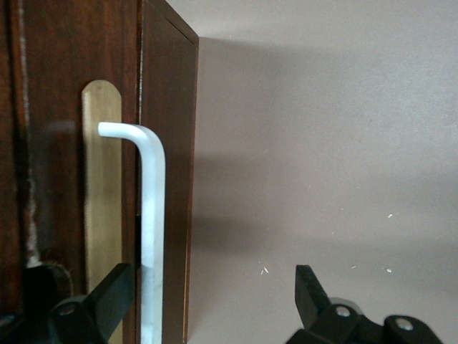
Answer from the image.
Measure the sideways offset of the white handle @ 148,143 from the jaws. 31mm left to line up with the white handle @ 148,143.
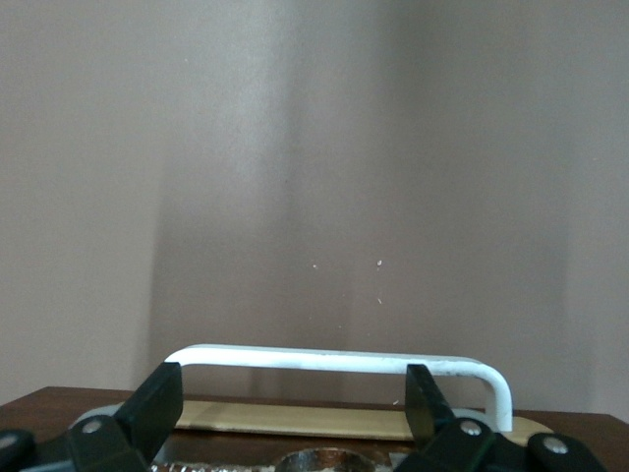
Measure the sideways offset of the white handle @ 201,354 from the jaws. 43mm left to line up with the white handle @ 201,354.
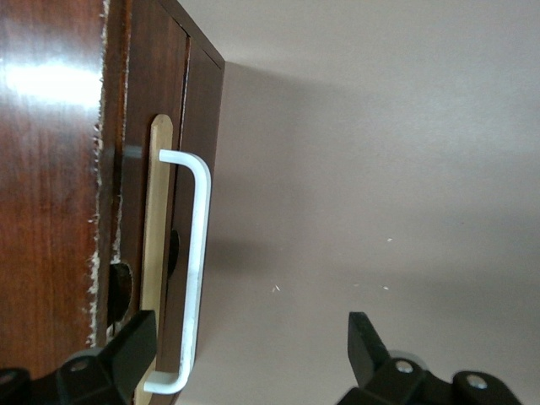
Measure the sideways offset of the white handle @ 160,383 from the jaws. 69mm left to line up with the white handle @ 160,383.
